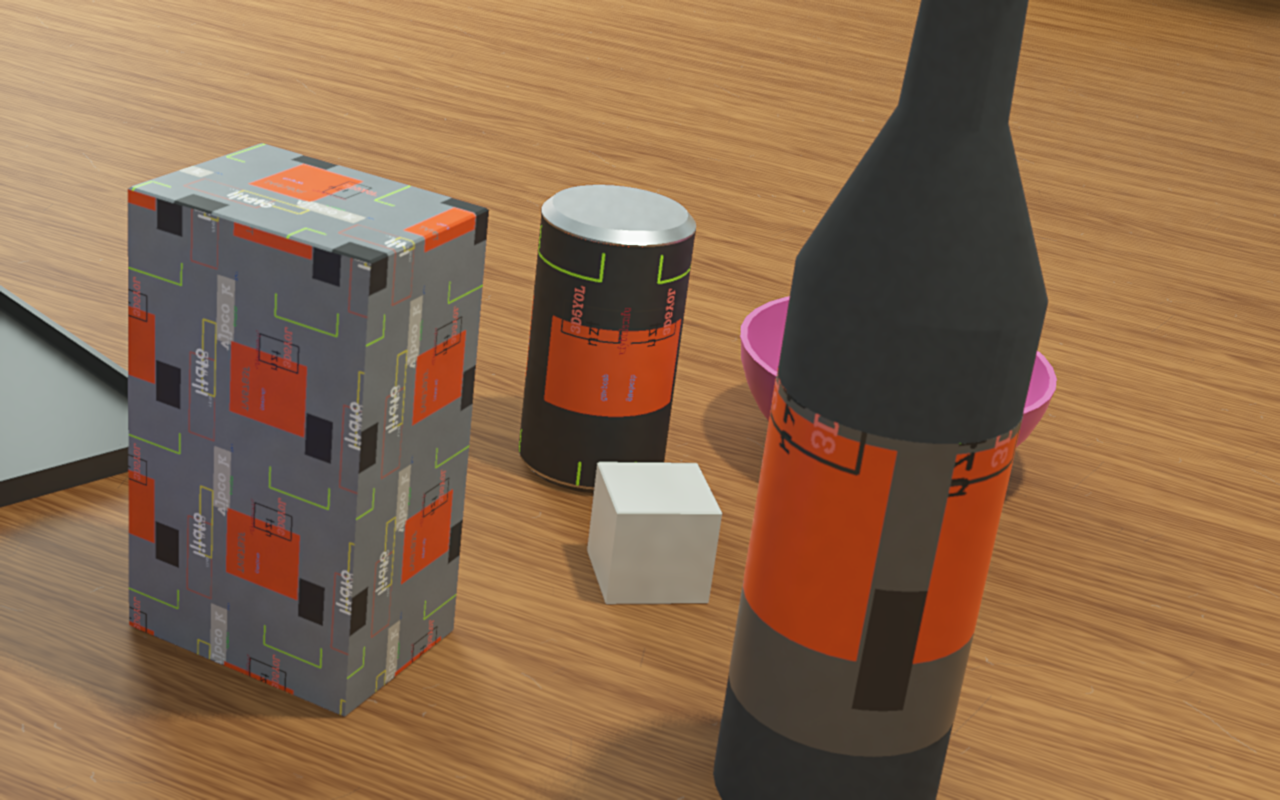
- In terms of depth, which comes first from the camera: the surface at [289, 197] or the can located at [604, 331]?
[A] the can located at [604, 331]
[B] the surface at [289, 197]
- [B]
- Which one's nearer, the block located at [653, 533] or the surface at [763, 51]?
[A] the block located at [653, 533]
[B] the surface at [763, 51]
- [A]
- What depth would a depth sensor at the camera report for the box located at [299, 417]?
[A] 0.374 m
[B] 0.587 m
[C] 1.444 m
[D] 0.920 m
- [B]
